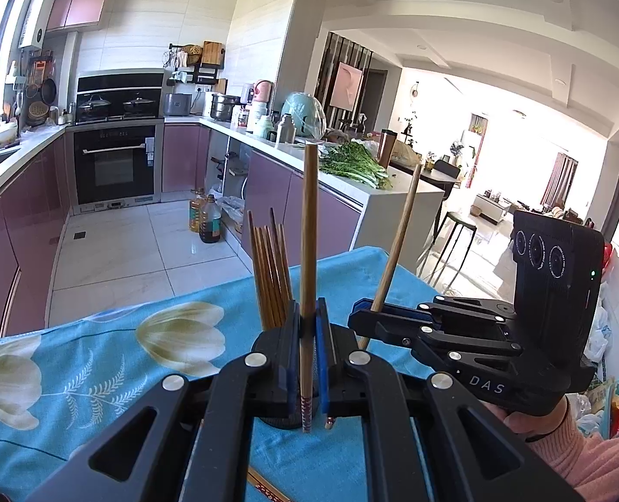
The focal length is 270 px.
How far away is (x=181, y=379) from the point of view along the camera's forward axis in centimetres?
6.7

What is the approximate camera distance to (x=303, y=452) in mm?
228

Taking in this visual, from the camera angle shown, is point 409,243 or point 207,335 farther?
point 409,243

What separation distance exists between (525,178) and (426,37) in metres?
3.32

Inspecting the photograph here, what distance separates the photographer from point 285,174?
3.751 feet

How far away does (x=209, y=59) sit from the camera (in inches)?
81.17

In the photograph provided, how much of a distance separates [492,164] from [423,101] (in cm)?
197.2

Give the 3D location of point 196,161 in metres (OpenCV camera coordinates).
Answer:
(-1.019, -0.799, 2.172)

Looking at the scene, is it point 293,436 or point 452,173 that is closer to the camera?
point 293,436

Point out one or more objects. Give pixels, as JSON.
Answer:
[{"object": "pink sleeve", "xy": [597, 466]}]

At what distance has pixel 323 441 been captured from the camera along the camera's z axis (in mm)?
243

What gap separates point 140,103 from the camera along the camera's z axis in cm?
168.4

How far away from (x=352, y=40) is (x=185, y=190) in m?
3.13

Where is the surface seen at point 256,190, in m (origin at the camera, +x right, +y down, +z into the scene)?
(-0.286, -0.323, 1.398)

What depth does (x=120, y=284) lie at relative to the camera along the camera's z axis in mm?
1262

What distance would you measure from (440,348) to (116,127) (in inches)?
93.52

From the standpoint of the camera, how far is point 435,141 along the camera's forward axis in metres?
4.83

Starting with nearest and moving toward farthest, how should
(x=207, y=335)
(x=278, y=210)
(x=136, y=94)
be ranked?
(x=207, y=335)
(x=278, y=210)
(x=136, y=94)
